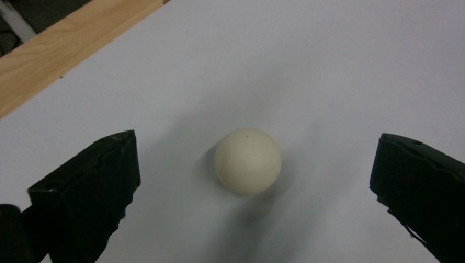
From the camera, how far is the white table sheet at [330, 66]?
[A] 4.3 inches
[B] 24.4 inches
[C] 13.7 inches
[D] 7.7 inches
[D] 7.7 inches
Does the cream ball at [249, 161] surpass 0.7 inches in width?
[A] Yes
[B] No
[A] Yes
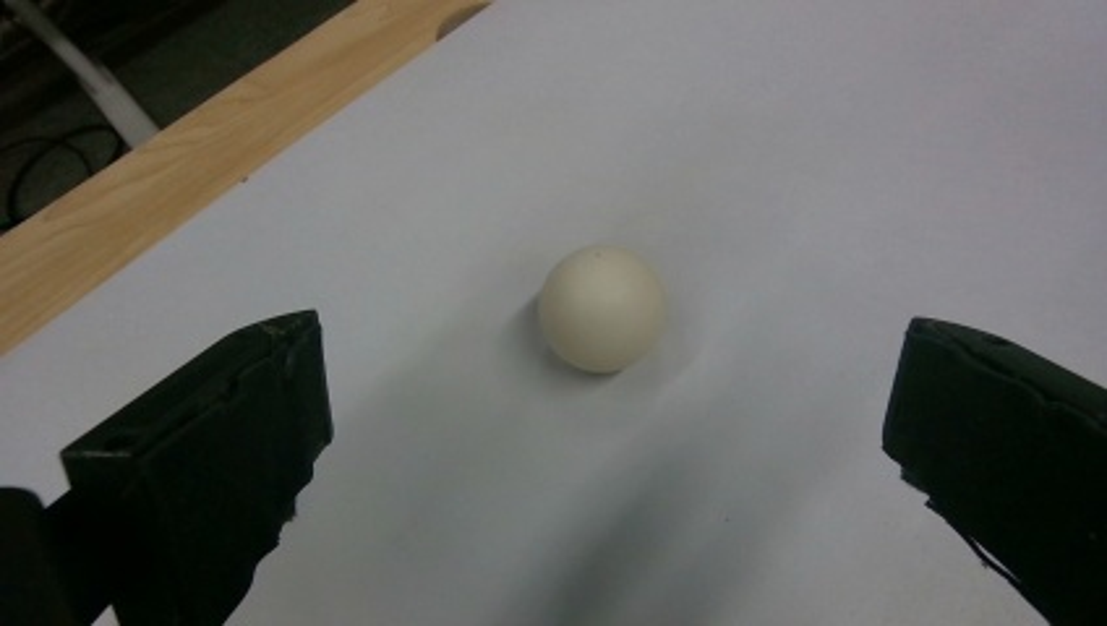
From the camera, how far is the ball at [601, 311]?
[A] 2.2 inches
[B] 4.5 inches
[C] 6.5 inches
[D] 3.1 inches
[C] 6.5 inches
Does the ball at [601, 311] surpass 2.4 inches in width?
[A] Yes
[B] No
[B] No
